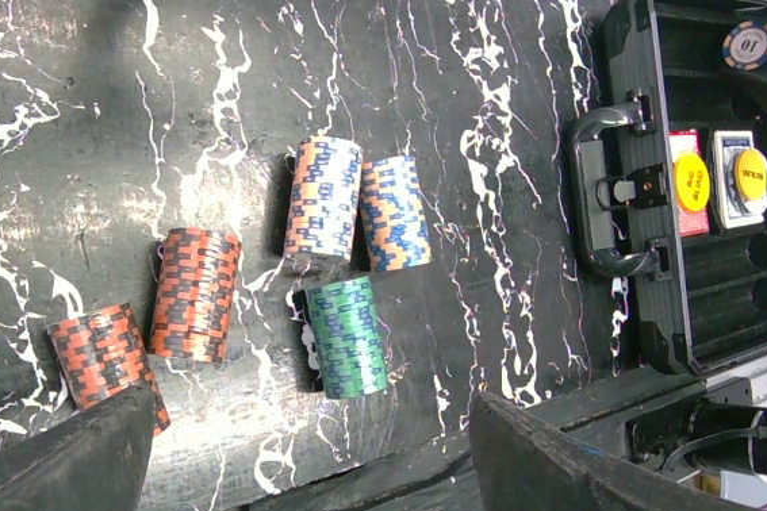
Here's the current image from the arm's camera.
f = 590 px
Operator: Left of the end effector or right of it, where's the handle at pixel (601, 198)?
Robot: right
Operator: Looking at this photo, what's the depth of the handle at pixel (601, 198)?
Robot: ~18.1 inches
